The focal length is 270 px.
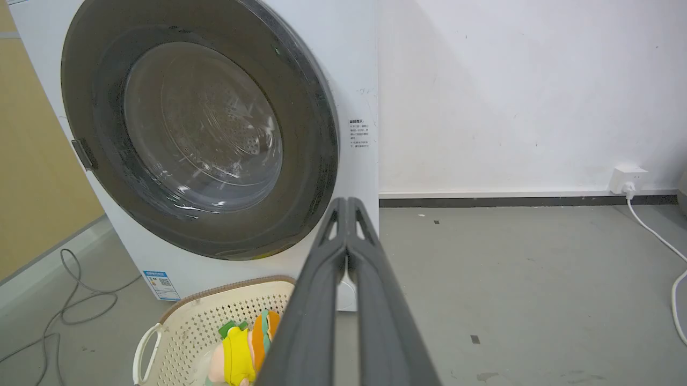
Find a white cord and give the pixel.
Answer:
[650, 230]

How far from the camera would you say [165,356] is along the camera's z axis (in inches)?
19.42

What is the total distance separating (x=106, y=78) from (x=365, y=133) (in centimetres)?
43.5

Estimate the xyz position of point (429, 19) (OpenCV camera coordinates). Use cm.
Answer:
(25.9, -51.1, 76.6)

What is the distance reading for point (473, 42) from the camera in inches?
30.66

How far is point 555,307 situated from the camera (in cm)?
62.9

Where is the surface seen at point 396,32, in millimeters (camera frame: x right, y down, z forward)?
(168, -483, 793)

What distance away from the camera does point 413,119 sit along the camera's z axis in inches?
35.67

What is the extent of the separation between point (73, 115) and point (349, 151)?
1.595ft

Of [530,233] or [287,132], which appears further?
[530,233]

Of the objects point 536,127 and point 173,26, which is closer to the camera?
point 173,26

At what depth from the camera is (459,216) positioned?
99.6 cm

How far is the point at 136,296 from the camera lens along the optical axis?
78.1cm

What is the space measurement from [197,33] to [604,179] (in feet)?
4.275

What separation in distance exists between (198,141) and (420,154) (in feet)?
2.364

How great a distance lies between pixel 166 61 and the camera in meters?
0.425

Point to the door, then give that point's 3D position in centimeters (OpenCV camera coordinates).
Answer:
(316, 161), at (-3.9, -4.6, 40.8)

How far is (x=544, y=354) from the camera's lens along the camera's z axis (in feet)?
1.766

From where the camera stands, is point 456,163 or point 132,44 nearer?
point 132,44
